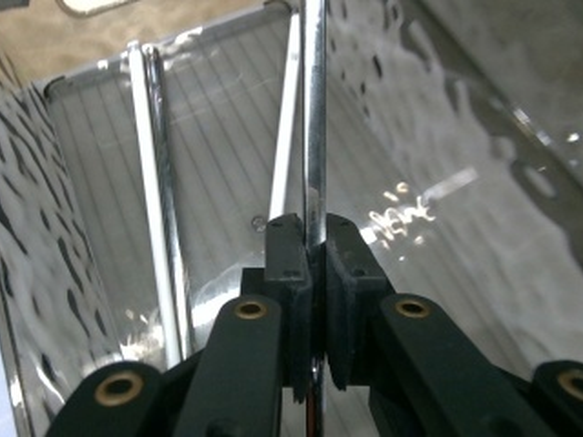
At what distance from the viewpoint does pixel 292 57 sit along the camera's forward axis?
8.33 inches

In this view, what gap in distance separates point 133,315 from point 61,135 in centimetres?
10.5

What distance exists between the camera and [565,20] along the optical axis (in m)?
0.147

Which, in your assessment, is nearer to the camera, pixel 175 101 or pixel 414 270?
pixel 414 270

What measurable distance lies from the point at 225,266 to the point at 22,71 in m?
0.144

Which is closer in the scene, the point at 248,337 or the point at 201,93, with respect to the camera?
the point at 248,337

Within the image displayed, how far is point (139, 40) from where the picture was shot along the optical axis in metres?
0.217

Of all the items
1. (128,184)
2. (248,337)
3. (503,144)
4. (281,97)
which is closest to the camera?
(248,337)

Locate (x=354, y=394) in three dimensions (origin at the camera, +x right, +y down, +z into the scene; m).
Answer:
(0.024, 0.068, 0.153)

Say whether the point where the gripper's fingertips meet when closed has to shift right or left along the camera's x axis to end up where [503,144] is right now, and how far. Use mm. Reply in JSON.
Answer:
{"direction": "right", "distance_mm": 65}

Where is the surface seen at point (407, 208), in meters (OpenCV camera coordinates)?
(0.054, -0.005, 0.186)

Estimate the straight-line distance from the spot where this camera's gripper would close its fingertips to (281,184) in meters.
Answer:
0.074

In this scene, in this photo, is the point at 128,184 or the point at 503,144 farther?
the point at 128,184

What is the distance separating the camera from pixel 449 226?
17.6cm

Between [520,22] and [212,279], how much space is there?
166mm

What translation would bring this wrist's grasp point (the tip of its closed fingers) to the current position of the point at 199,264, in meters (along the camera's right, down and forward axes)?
(-0.046, 0.013, 0.060)

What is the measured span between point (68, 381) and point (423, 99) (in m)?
0.154

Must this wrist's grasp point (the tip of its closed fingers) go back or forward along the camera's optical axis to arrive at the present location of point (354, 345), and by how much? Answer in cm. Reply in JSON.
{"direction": "back", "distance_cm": 3.8}

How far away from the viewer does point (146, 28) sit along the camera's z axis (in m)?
0.215

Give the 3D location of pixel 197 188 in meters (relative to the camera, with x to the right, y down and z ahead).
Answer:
(-0.045, -0.014, 0.188)

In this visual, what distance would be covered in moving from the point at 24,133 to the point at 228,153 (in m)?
0.088

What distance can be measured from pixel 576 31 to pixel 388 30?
6.5 centimetres

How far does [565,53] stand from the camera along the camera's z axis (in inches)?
5.99

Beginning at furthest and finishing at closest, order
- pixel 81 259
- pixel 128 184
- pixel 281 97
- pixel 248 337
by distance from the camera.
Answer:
1. pixel 281 97
2. pixel 128 184
3. pixel 81 259
4. pixel 248 337

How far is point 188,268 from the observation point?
0.569ft

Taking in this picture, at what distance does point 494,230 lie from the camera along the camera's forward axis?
151 millimetres

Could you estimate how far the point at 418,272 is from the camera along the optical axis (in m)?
0.176
